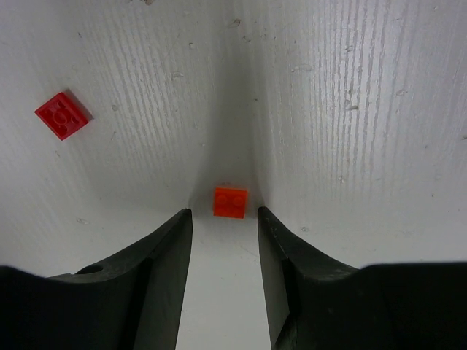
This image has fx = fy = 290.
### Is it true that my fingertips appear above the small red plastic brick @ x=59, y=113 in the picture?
No.

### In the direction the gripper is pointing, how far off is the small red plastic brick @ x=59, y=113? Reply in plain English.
The small red plastic brick @ x=59, y=113 is 0.021 m ahead.

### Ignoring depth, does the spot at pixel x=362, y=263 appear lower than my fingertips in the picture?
Yes.

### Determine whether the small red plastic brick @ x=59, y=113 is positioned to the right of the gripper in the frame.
No

